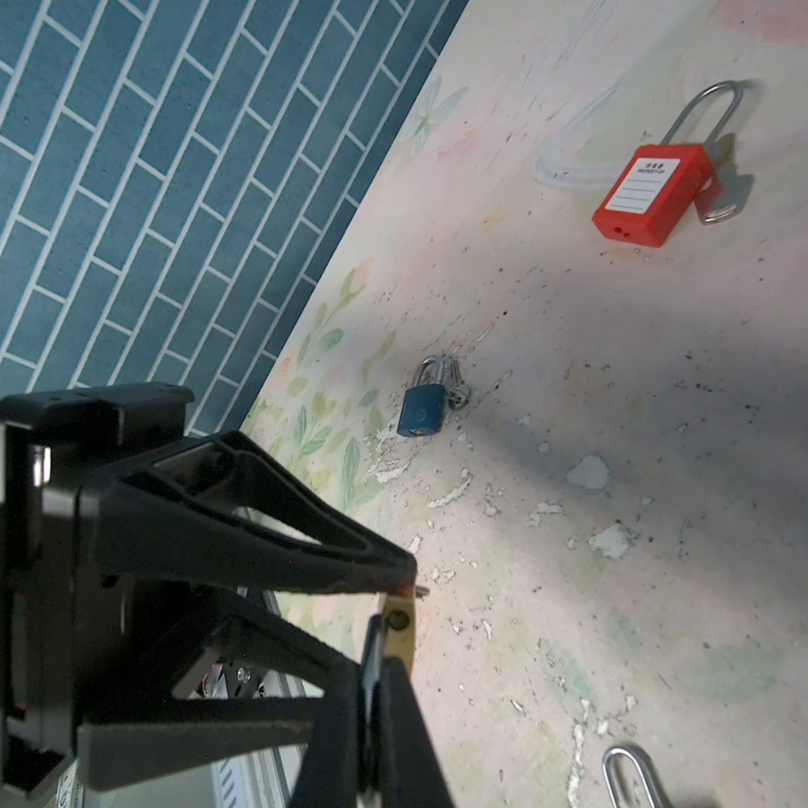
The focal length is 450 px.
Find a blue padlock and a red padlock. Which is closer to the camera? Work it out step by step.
Blue padlock: at (440, 394), depth ≈ 34.0 cm
Red padlock: at (668, 172), depth ≈ 24.5 cm
Compare the depths: 24.5 < 34.0
Closer to the camera: red padlock
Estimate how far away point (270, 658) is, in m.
0.151
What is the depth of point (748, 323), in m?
0.209
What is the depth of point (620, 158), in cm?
30.0
